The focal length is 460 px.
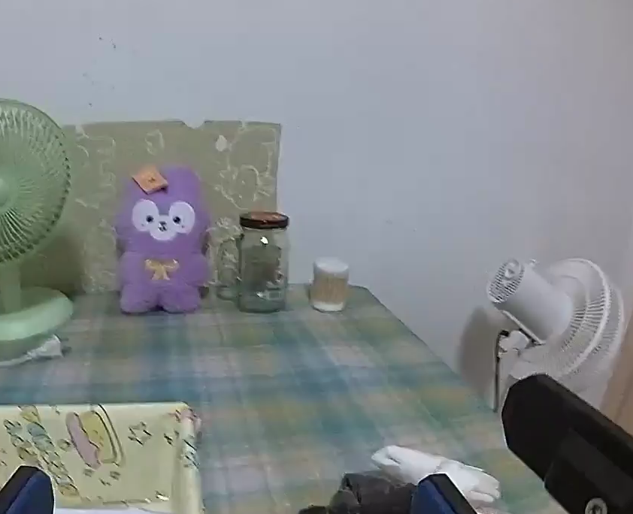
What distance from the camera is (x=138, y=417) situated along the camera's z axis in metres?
0.26

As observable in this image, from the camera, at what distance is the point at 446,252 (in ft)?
2.86

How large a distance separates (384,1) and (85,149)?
0.56m

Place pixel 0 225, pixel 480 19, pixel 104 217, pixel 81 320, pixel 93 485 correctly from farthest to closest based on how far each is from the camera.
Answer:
pixel 480 19, pixel 104 217, pixel 81 320, pixel 0 225, pixel 93 485

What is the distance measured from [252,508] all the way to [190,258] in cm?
42.7

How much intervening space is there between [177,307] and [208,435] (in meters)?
0.29

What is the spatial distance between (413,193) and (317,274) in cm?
25.1

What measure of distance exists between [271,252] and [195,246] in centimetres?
11.4

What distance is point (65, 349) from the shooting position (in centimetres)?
53.8

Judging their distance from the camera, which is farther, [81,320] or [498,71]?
[498,71]

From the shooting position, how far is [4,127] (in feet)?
1.45

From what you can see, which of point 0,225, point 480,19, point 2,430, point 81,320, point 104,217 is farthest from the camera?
point 480,19

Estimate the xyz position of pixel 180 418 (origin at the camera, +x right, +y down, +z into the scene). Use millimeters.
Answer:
(-85, 102, 271)

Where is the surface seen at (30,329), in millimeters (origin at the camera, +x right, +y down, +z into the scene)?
(-401, 91, 558)

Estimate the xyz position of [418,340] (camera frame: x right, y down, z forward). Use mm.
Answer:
(152, 118, 666)

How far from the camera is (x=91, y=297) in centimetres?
71.6

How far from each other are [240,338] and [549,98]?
788mm

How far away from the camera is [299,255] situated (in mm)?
800

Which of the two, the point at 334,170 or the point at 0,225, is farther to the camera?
the point at 334,170

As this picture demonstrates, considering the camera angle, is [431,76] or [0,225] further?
[431,76]

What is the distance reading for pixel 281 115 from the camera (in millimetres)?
733

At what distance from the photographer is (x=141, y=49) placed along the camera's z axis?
0.65 m

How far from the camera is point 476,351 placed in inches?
37.46
